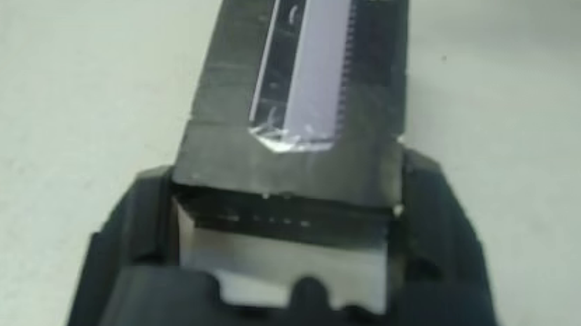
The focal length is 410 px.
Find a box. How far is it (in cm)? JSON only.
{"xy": [290, 156], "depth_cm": 10.3}
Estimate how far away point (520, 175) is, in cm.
17.1
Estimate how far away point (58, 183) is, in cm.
14.6
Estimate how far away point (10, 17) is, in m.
0.208
